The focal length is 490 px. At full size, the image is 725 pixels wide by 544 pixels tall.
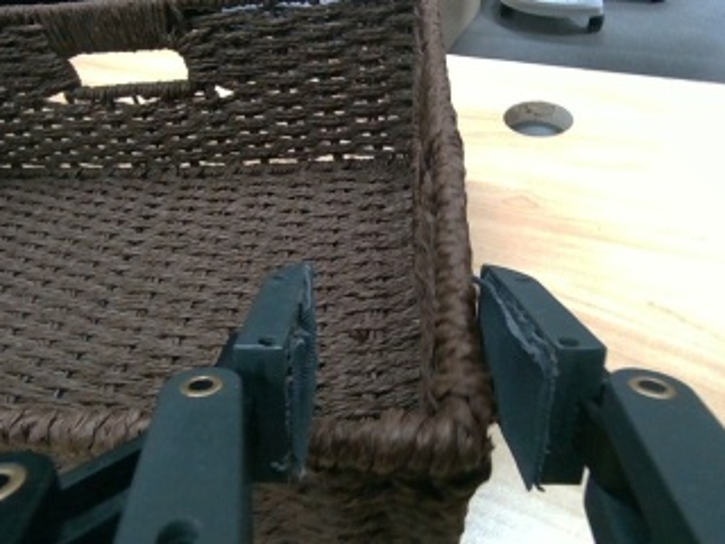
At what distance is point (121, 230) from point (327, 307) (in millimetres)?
147

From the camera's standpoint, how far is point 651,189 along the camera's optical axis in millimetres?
307

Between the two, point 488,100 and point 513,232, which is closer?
point 513,232

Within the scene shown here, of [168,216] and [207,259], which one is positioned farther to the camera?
[168,216]

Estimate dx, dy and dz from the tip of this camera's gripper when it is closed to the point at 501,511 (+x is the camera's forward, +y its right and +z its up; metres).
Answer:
(0.079, 0.047, -0.087)

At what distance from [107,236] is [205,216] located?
6.0 centimetres

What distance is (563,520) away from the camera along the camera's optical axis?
18.7 cm

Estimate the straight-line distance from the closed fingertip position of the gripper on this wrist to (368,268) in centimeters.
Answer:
15.0

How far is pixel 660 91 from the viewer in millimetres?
380

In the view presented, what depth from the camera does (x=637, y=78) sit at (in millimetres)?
397

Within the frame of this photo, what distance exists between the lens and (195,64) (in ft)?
0.964

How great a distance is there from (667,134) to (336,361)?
285mm

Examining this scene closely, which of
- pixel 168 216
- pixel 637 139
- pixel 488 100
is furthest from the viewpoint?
pixel 488 100

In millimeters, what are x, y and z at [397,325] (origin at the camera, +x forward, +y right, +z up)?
(236, 17, -25)

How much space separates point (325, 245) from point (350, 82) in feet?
0.327

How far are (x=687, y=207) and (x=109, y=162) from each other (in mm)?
373

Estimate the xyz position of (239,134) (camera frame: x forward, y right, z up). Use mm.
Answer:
(318, -80, 89)

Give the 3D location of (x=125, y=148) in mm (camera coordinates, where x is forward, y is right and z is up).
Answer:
(332, -162, 84)

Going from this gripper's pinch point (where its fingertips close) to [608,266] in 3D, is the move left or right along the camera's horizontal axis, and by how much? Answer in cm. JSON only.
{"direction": "right", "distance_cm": 12.6}

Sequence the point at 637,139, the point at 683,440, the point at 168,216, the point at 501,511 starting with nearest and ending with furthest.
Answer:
the point at 683,440 < the point at 501,511 < the point at 168,216 < the point at 637,139

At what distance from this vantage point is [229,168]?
0.327 meters

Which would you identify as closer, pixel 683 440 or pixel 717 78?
pixel 683 440

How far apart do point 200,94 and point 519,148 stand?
0.713 feet

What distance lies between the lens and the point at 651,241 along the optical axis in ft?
0.909

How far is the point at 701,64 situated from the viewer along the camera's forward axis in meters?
1.517

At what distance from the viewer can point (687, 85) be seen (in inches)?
15.07

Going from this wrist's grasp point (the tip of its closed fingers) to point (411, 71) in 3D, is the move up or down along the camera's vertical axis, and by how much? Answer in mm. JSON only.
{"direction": "up", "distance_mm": 121}
